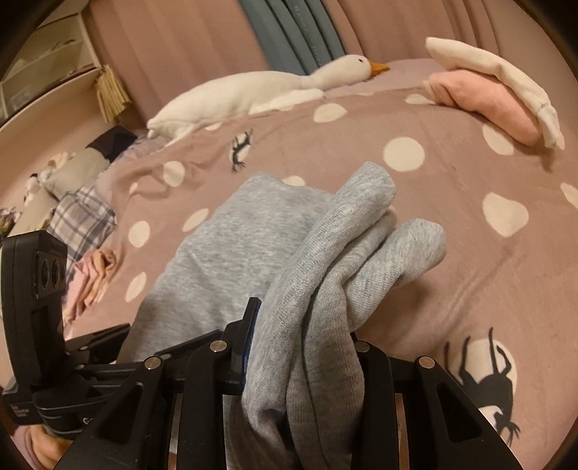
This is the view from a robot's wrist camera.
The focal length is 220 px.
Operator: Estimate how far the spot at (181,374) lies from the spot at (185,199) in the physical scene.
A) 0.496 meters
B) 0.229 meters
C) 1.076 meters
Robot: A) 0.496 meters
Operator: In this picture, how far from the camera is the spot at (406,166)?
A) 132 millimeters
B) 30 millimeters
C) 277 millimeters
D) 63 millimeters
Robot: C) 277 millimeters
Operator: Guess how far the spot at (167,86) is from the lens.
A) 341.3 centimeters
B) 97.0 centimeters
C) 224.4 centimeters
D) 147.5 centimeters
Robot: B) 97.0 centimeters
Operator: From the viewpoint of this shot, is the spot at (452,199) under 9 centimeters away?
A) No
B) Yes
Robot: A) No
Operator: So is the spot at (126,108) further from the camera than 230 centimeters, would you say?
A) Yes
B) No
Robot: B) No
